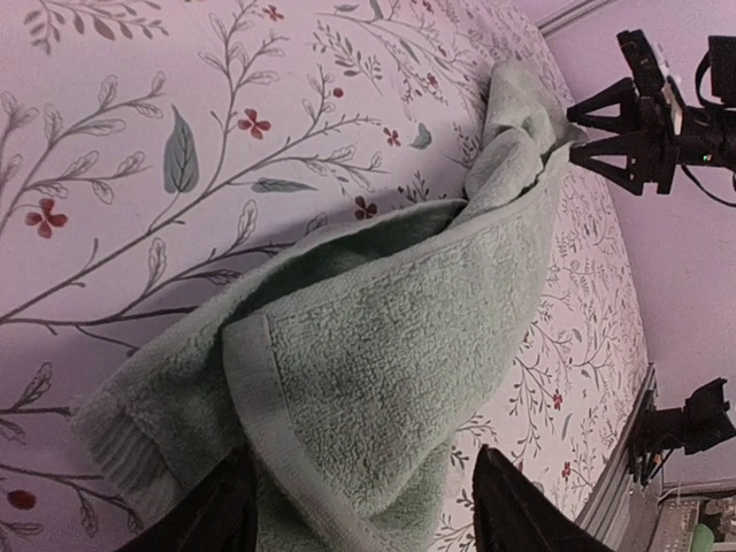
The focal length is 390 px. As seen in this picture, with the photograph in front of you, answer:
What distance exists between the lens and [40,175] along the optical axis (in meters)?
0.088

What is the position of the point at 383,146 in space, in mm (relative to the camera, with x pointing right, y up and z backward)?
(10, 64, -195)

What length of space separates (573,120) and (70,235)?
0.416 meters

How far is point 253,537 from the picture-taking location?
8.6 cm

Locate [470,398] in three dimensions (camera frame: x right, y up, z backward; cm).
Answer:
(3.8, -4.6, -13.1)

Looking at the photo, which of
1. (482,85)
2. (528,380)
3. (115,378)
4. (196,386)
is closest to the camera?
(115,378)

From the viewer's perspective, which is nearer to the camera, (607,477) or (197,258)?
(197,258)

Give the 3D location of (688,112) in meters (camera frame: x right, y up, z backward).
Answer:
(0.289, 0.141, -0.247)

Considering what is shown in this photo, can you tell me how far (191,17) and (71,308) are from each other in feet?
0.424

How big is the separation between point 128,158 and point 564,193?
41.6 centimetres

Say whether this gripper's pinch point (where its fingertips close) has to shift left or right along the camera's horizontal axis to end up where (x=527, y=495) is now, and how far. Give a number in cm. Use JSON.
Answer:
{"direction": "right", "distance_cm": 3.3}

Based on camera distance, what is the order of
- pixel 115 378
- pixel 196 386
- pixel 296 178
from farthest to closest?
pixel 296 178 → pixel 196 386 → pixel 115 378

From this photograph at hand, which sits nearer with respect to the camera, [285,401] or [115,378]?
[115,378]

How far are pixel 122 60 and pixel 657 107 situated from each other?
0.386 meters

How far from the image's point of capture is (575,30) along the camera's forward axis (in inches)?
25.40

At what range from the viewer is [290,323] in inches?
4.48

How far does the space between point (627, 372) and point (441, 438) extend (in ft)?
1.561

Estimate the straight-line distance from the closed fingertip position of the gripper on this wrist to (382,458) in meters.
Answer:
0.022

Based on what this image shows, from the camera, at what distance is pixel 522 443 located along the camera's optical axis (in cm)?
22.0

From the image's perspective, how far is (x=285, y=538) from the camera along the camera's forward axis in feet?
0.338

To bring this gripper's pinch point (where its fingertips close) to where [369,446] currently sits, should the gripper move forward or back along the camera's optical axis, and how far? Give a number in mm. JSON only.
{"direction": "forward", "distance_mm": 20}

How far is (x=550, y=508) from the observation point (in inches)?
2.41

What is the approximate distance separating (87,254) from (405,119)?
18.0cm

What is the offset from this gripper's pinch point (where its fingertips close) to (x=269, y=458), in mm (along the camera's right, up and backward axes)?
(-27, -1, -7)

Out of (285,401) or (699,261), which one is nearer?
(285,401)

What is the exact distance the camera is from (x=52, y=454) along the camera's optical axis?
74 millimetres

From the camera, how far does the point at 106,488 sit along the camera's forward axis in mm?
81
